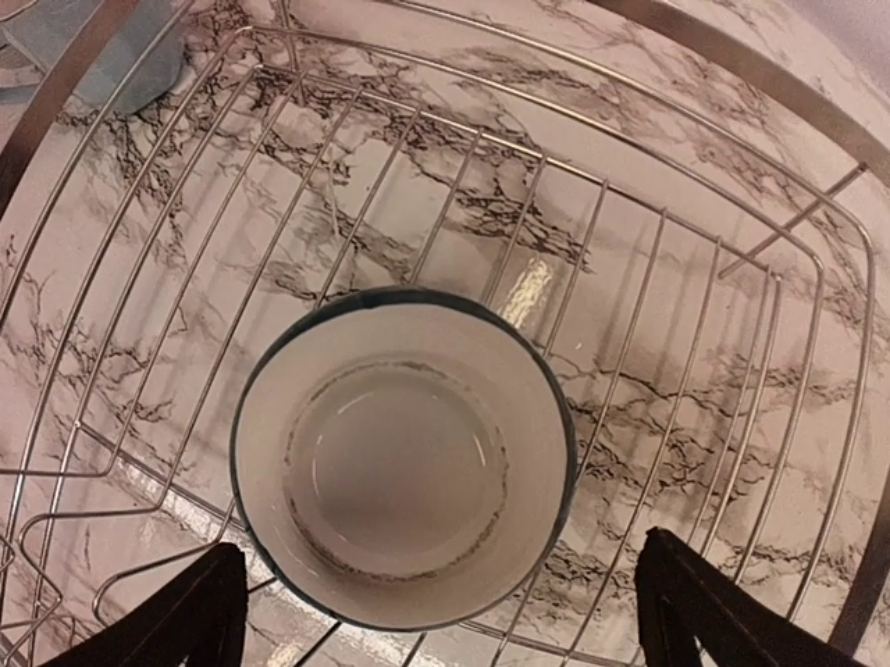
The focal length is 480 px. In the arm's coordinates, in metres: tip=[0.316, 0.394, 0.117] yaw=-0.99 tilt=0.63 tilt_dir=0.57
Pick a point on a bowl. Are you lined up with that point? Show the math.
Bowl: at (403, 457)
Where the gripper would land, going straight down: (437, 553)
Offset right in the image ~ -0.008 m
Offset up in the image ~ 0.024 m
Image right, in the arm's axes = (cos(yaw), sin(yaw)) = (cos(-0.99), sin(-0.99)) = (0.549, -0.836)
Image up, in the arm's axes = (-sin(yaw), cos(yaw)) = (0.836, 0.549)
Move = offset right * image right + offset up * image up = -0.008 * (0.549, -0.836) + 0.024 * (0.836, 0.549) = (0.016, 0.020) m
Target = tip + move = (0.316, 0.394) + (0.016, 0.020) = (0.332, 0.414) m
Length of the move = sqrt(0.016**2 + 0.020**2) = 0.026 m
Lined up (within 0.02 m)? 0.026 >= 0.02, so no
